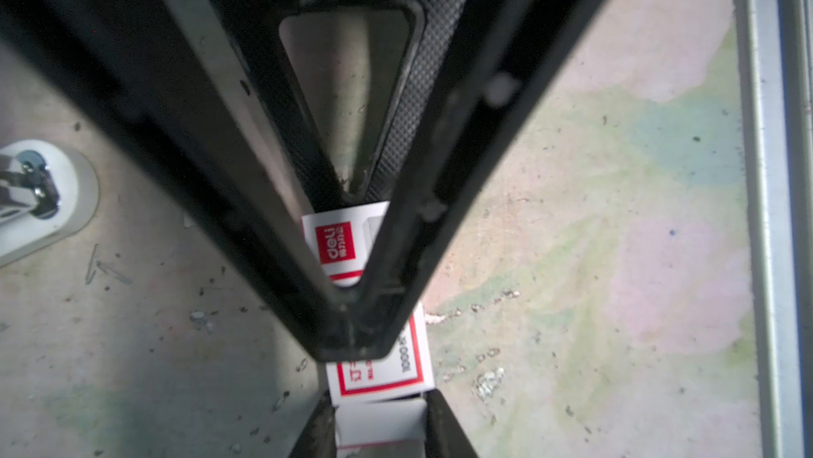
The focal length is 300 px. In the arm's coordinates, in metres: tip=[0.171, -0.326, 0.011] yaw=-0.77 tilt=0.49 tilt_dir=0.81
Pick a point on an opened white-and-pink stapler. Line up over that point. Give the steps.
Opened white-and-pink stapler: at (22, 200)
Spot straight below the gripper: (376, 403)
Offset right in the image ≈ -0.102 m
Offset up in the image ≈ 0.060 m
Image right, in the arm's axes = (cos(yaw), sin(yaw)) = (cos(-0.77), sin(-0.77)) = (0.718, -0.696)
Image up, in the arm's axes = (-sin(yaw), cos(yaw)) = (0.696, 0.718)
Move = offset right · image right + offset up · image up = -0.102 · (0.718, -0.696) + 0.060 · (0.696, 0.718) = (-0.031, 0.114) m
Goal = tip + move = (0.171, -0.326) + (-0.031, 0.114) = (0.140, -0.212) m
Length of the move = √((-0.031)² + 0.114²) = 0.118 m
Lined up before moving (within 0.02 m)? 0.118 ≥ 0.02, so no
